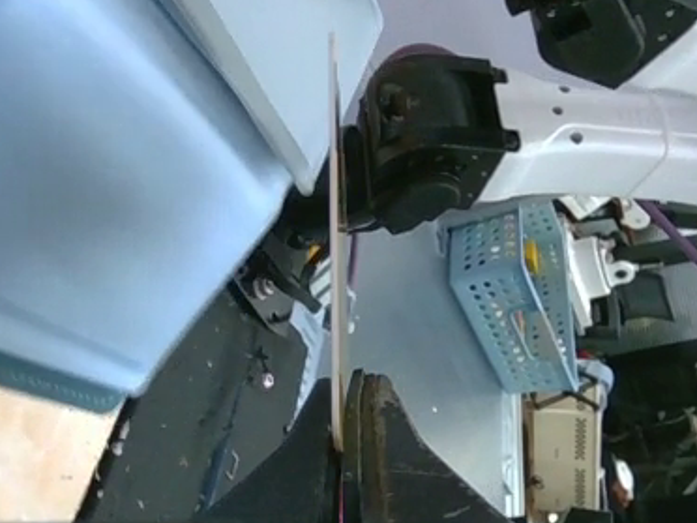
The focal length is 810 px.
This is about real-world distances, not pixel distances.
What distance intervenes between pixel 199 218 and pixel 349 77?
0.06 m

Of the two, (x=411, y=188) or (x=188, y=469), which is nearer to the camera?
(x=188, y=469)

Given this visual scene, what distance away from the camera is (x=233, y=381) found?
426 millimetres

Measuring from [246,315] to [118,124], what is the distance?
1.002 feet

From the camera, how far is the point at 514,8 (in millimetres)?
355

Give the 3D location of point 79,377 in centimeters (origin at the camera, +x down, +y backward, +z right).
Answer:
(2.6, -18.1, -6.0)

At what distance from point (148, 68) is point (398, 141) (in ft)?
0.99

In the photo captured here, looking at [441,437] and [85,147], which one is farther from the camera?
[441,437]

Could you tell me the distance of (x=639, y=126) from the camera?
0.47m

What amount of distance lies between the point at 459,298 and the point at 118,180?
2.350 ft

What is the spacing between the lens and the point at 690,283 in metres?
4.20

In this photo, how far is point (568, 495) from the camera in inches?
116.57

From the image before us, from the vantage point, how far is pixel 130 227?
0.567 ft

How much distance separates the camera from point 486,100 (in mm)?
463

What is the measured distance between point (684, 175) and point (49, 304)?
418 millimetres

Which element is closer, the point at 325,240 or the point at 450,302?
the point at 325,240

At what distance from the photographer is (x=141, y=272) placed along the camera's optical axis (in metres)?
0.18

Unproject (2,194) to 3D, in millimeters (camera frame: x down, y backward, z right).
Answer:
(-12, -147, -62)

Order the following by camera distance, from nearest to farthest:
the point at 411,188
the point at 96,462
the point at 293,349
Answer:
the point at 96,462 → the point at 411,188 → the point at 293,349

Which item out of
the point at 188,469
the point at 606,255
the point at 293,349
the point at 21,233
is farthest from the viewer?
the point at 606,255

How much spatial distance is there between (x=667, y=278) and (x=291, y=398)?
4.13m

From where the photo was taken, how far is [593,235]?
4.749 ft

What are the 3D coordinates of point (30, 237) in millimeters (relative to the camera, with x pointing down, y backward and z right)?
(-5, -155, -61)
